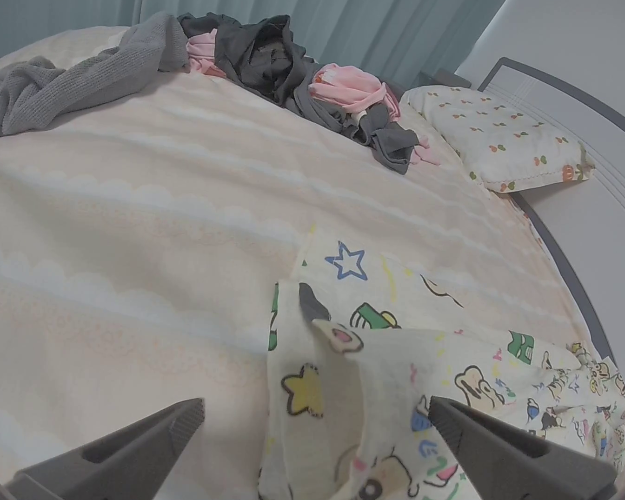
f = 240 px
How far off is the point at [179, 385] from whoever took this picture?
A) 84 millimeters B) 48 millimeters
A
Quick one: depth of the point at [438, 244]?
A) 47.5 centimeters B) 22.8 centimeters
B
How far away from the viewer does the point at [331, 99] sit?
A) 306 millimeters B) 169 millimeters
A
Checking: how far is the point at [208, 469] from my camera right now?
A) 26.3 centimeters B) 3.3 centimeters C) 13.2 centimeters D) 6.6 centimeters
D
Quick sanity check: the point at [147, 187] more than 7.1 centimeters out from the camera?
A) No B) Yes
B
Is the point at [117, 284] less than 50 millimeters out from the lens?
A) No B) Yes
A
